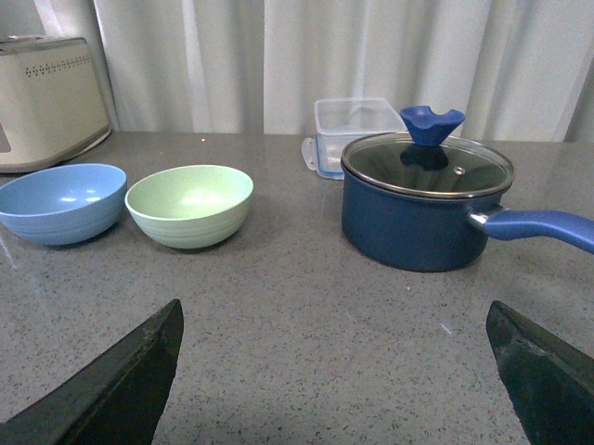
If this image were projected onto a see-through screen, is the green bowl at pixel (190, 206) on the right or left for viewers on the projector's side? left
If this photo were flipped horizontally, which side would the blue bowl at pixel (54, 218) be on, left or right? right
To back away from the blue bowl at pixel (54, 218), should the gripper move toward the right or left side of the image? right
